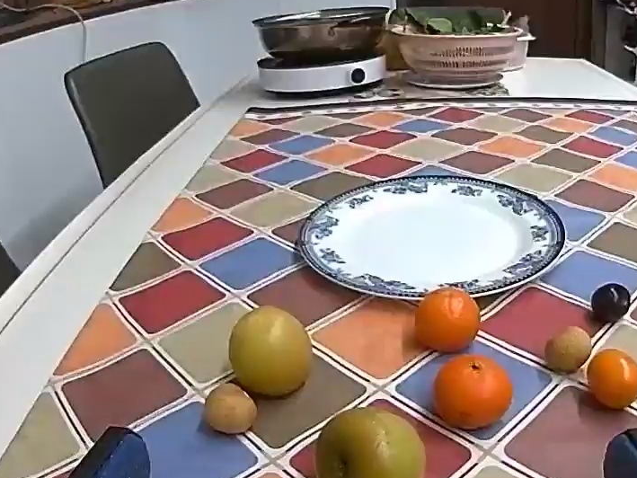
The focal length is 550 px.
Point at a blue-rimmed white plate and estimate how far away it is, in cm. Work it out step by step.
Location: (415, 234)
Endpoints: (297, 243), (564, 229)
Apparent size = √((564 − 297)² + (243 − 229)²) = 267 px
Actual size ≈ 21.8 cm
Distance = focal length × actual size ÷ apparent size = 550 × 21.8 ÷ 267 = 44.9 cm
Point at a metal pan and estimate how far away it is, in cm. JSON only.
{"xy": [325, 31], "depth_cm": 89.0}
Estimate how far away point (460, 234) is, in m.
0.462
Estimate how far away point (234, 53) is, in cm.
201.0
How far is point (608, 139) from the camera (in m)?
0.691
